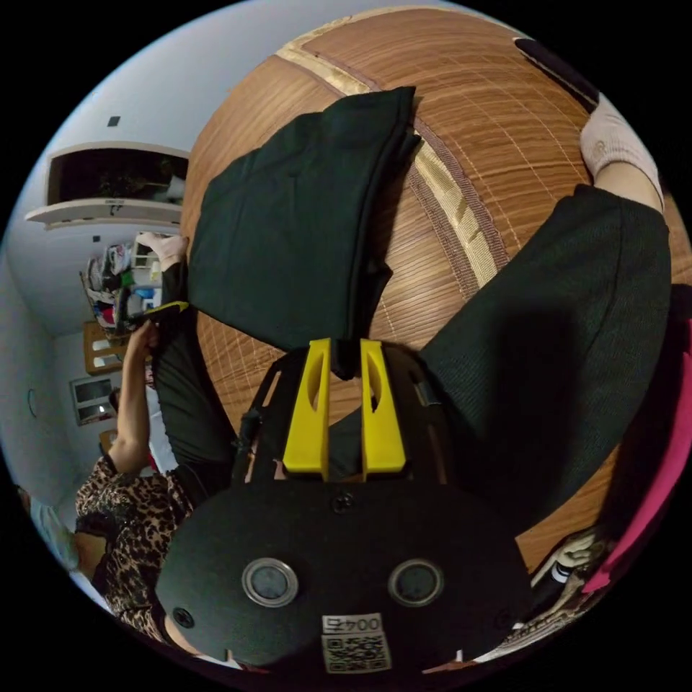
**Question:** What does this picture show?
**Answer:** A fisheye view shows a black gripper with yellow jaws at a dark folded cloth on a brown woven mat, with people sitting around it in a room.

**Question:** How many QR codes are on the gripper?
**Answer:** There is one QR code on the gripper.

**Question:** By how much does the camera's distance to the point at (182,275) exceed its distance to the fabric border strip located at (454,209)? No need to be exact.
**Answer:** Just about 0.46 m.

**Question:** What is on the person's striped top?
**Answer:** The top isn't striped; it has a leopard-like print.

